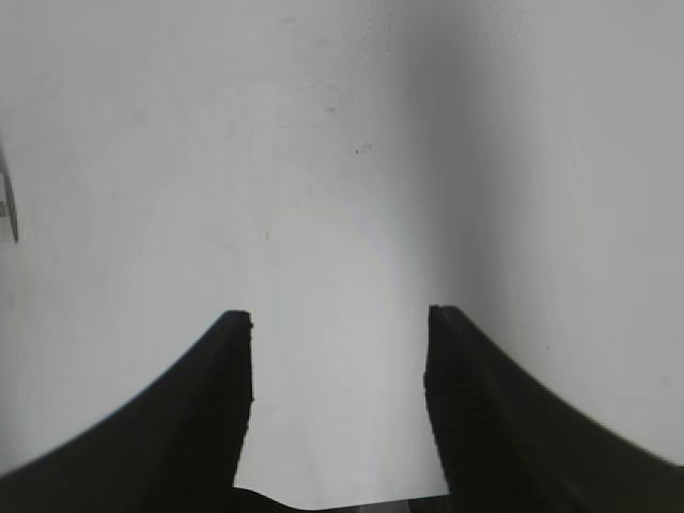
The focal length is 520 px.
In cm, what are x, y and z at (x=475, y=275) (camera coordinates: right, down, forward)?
(8.3, 2.4, 33.5)

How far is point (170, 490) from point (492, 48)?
0.31 m

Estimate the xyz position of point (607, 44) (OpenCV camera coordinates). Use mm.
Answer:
(155, -114, 312)

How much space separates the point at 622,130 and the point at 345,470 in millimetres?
281

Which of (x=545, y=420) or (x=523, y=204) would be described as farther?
(x=523, y=204)

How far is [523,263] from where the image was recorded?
0.33m

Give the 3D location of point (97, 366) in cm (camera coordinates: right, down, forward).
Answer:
(-17.3, 9.1, 37.1)

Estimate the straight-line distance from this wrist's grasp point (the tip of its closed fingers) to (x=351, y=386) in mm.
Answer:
243

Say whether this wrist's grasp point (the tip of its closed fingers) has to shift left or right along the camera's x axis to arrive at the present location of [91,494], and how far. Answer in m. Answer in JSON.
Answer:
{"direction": "left", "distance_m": 0.027}

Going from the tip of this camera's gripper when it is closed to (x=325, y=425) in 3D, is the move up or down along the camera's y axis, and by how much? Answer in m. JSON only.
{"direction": "down", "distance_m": 0.103}

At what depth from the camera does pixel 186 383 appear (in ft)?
0.28

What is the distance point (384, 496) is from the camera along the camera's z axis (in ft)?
1.18

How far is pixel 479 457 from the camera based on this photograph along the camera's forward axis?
0.09m

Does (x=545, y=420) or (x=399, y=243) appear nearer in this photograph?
(x=545, y=420)

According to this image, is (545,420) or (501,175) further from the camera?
(501,175)

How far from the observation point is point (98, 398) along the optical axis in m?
0.37

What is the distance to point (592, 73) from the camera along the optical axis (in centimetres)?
31.5

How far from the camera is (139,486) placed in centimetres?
6.0

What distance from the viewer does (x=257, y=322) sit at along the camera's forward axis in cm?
35.5

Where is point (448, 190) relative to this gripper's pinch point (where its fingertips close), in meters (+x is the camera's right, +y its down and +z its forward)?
(0.067, -0.055, 0.210)

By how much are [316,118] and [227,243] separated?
0.10m

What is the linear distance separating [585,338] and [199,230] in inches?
10.19

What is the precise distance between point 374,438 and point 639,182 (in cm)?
23.3

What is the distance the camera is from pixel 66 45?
35.1cm

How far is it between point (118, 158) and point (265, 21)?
13.4 centimetres
